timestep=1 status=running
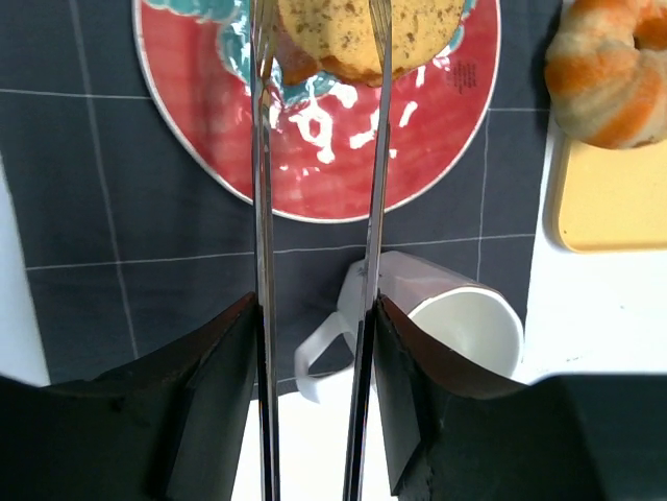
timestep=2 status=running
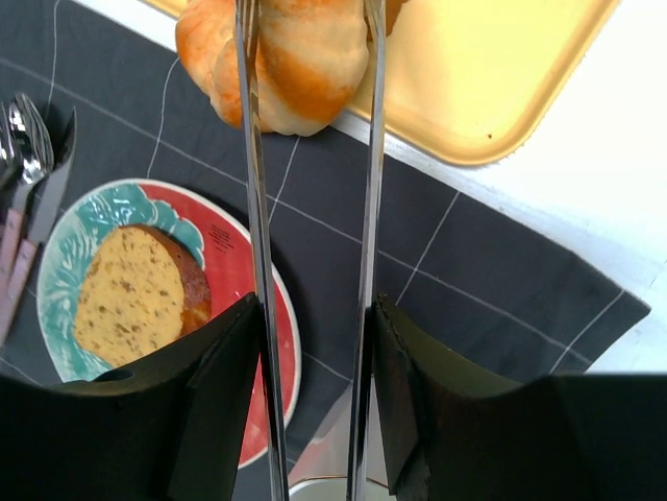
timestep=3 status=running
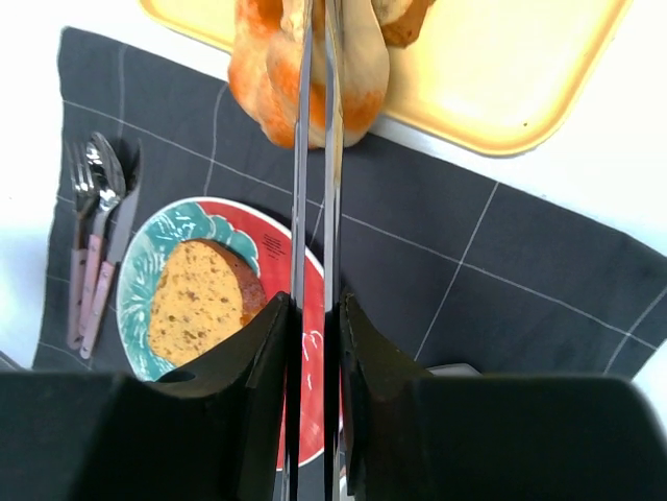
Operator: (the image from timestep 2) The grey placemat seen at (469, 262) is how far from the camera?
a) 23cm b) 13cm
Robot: a
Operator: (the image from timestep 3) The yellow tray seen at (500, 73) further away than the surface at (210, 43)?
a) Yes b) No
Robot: b
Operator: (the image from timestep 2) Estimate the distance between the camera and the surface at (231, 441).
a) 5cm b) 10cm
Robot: b
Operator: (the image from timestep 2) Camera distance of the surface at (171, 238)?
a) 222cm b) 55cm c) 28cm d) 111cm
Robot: c
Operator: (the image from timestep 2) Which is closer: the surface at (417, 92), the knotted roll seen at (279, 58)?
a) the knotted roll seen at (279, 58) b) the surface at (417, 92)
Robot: a
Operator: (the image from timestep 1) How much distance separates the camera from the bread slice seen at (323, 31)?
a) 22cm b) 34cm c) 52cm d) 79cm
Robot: a
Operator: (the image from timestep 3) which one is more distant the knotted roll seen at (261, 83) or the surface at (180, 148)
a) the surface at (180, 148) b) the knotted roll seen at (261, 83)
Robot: a
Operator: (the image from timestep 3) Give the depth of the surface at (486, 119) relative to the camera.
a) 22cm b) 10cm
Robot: a
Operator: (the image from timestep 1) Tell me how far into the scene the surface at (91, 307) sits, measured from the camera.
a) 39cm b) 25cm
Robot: b
